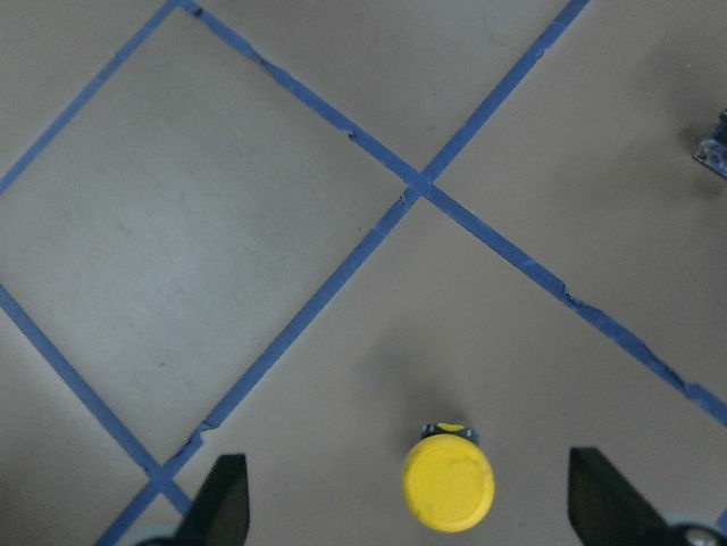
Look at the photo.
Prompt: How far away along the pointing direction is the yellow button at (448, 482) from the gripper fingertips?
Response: Roughly 8.4 cm

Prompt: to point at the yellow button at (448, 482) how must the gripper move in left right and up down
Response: Right: 2.7 cm, then down: 5.1 cm

